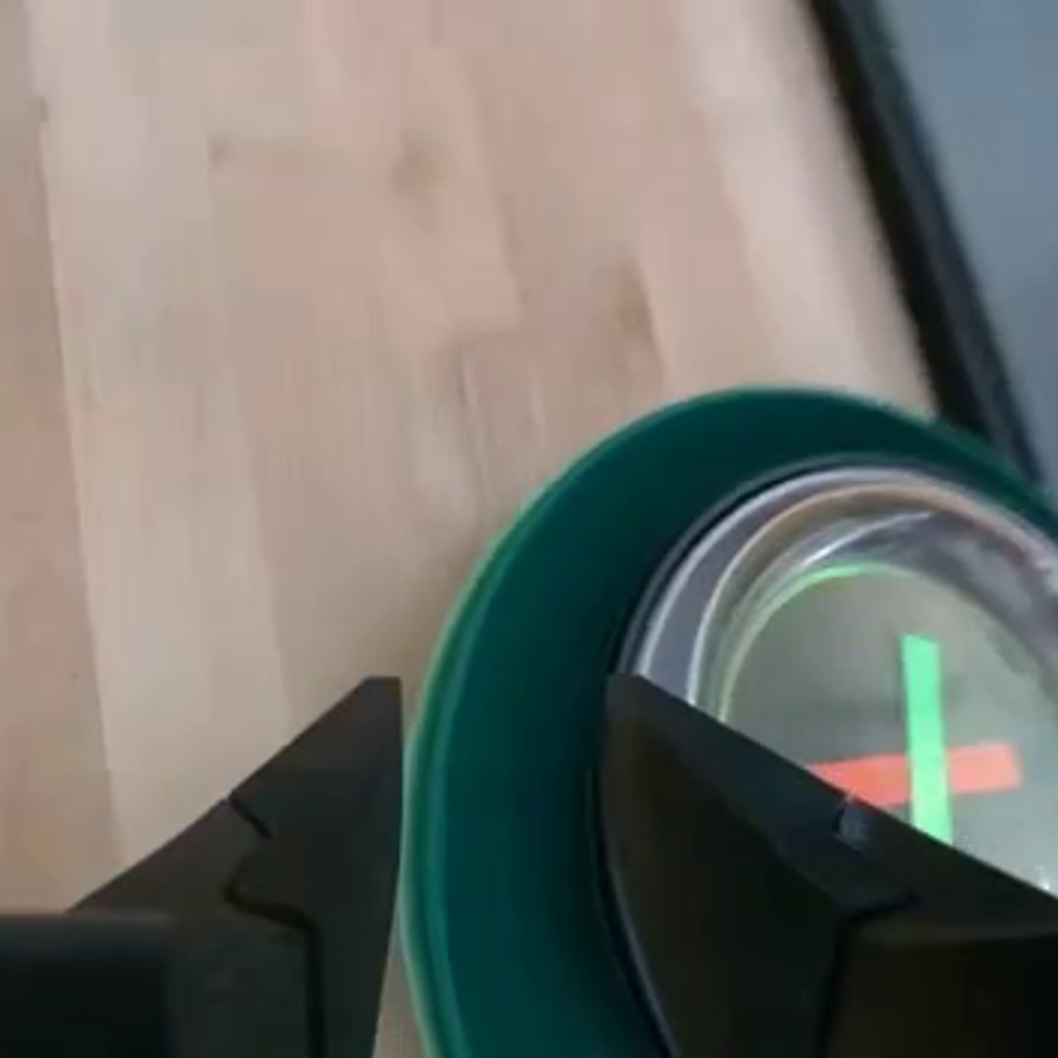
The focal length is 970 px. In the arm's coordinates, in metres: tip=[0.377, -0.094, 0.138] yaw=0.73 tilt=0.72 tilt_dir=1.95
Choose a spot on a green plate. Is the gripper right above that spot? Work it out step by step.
Green plate: pixel (530, 1017)
Where the gripper would land: (279, 787)
Gap right in the image ≈ 0.042 m
Gap up in the image ≈ -0.047 m
Image right, in the arm's axes = (cos(yaw), sin(yaw)) = (cos(0.73), sin(0.73)) = (0.745, 0.667)
Image up, in the arm's axes = (-sin(yaw), cos(yaw)) = (-0.667, 0.745)
Move = gap right · image right + gap up · image up = 0.042 · (0.745, 0.667) + (-0.047) · (-0.667, 0.745) = (0.063, -0.007) m
New position = tip + move = (0.377, -0.094) + (0.063, -0.007) = (0.440, -0.101) m
Length of the move = √(0.063² + (-0.007)²) = 0.063 m
Lined up (within 0.02 m)? 0.063 ≥ 0.02, so no
